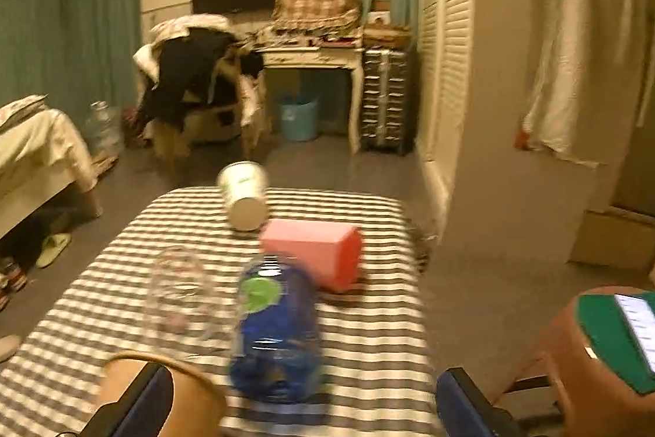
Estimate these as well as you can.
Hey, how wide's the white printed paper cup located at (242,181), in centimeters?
About 5.4 centimeters, judging by the image.
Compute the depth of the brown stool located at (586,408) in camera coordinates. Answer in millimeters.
318 millimeters, roughly.
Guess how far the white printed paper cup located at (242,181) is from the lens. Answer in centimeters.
About 45.1 centimeters.
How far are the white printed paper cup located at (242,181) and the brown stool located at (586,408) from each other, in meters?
Estimated: 0.529 meters.
